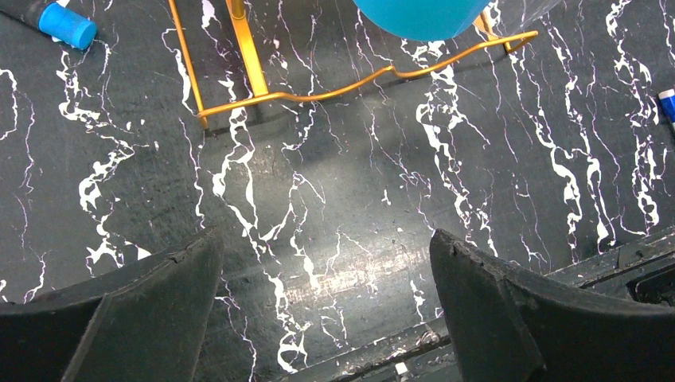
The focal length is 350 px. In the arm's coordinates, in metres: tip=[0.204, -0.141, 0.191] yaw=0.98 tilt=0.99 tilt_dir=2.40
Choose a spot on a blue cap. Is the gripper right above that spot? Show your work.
Blue cap: pixel (62, 23)
Where the gripper would land: (286, 231)
Offset right in the picture ≈ -0.188 m
Offset up in the picture ≈ 0.171 m
Picture right, in the arm's axes = (cos(yaw), sin(yaw)) = (cos(0.98), sin(0.98)) = (0.557, 0.830)
Picture up, in the arm's axes = (-sin(yaw), cos(yaw)) = (-0.830, 0.557)
Move = offset right × picture right + offset up × picture up = -0.188 × (0.557, 0.830) + 0.171 × (-0.830, 0.557) = (-0.247, -0.061) m
Target = tip + move = (0.204, -0.141) + (-0.247, -0.061) = (-0.043, -0.202) m
Distance to move = √((-0.247)² + (-0.061)²) = 0.254 m
Lined up (within 0.02 m)? 0.254 ≥ 0.02, so no
